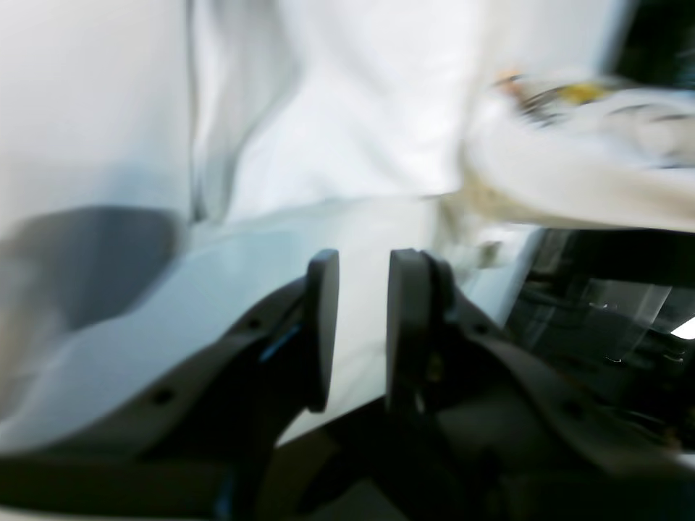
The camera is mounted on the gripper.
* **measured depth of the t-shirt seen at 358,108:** 22 cm
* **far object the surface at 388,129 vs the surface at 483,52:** The surface at 483,52
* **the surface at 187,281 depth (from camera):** 18 cm
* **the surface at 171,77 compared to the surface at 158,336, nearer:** The surface at 171,77
